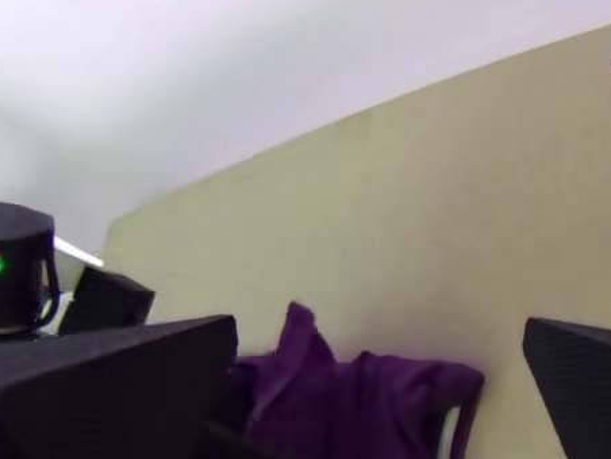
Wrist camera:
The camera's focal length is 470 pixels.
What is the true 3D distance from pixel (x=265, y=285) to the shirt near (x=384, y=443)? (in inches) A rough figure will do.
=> It's about 9 inches.
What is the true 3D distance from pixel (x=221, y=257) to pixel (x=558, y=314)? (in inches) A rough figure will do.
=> It's about 15 inches.
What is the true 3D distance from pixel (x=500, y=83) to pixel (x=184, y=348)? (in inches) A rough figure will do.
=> It's about 14 inches.
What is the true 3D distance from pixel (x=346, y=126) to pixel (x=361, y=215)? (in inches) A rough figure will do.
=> It's about 4 inches.
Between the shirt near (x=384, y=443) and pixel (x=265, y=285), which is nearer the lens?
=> The shirt near (x=384, y=443) is closer to the camera.
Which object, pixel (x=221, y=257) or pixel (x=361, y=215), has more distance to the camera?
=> Pixel (x=221, y=257) is the more distant one.
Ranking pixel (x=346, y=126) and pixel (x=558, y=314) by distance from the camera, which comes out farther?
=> I'd go with pixel (x=346, y=126).
